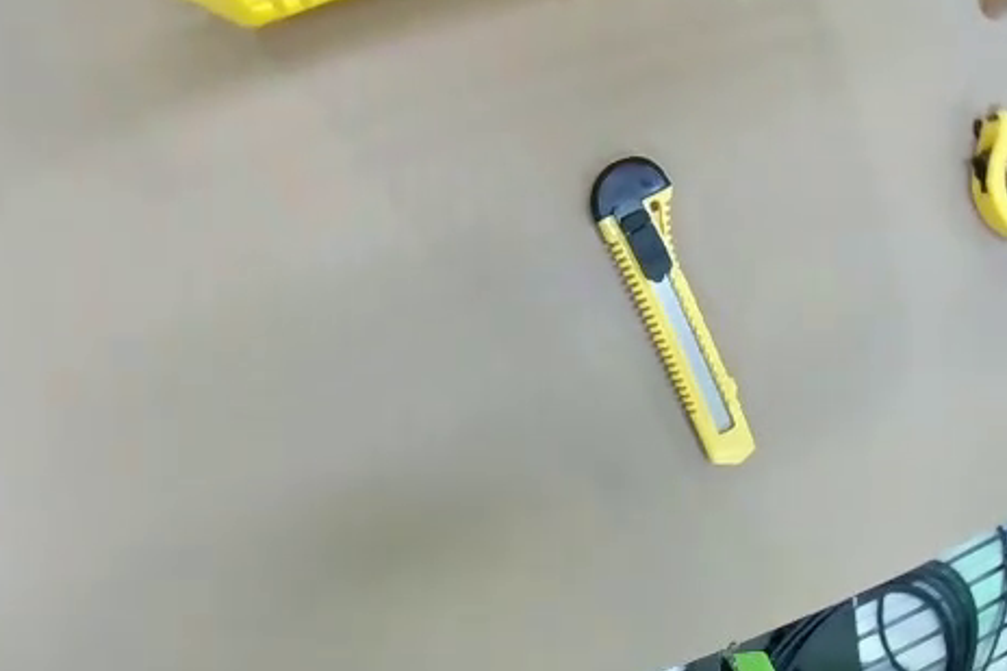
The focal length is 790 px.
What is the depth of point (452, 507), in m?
0.355
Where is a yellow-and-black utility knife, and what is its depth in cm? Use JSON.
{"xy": [632, 196], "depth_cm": 32.0}
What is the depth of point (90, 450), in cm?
34.3
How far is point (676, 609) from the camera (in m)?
0.370
